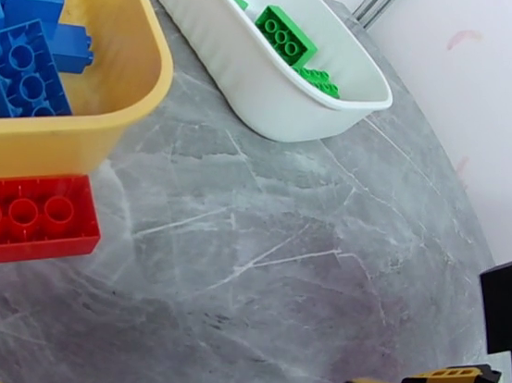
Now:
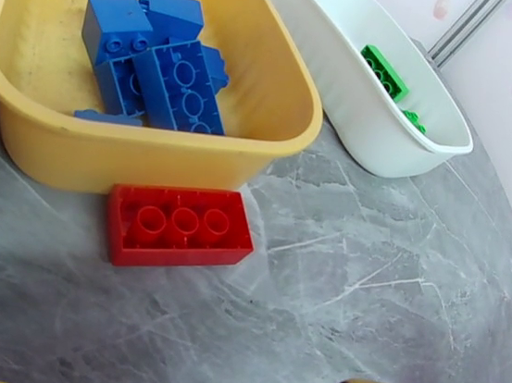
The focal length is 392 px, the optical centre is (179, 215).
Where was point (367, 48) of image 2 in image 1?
[268, 9]
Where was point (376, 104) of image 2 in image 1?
[263, 64]
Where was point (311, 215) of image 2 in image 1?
[190, 190]
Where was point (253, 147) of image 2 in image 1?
[68, 124]
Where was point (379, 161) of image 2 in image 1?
[274, 125]
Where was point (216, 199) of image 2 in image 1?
[59, 185]
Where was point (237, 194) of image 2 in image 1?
[84, 177]
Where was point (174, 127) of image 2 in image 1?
[10, 114]
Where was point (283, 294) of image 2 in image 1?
[154, 282]
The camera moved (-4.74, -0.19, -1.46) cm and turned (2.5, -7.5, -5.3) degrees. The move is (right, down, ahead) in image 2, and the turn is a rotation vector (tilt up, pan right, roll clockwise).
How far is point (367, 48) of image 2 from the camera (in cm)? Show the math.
Match in image 1: (268, 9)
Lens distortion: too large to triangulate
Depth ≈ 34.2 cm
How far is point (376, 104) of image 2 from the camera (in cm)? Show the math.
Match in image 1: (263, 64)
Lens distortion: too large to triangulate
Depth ≈ 23.6 cm
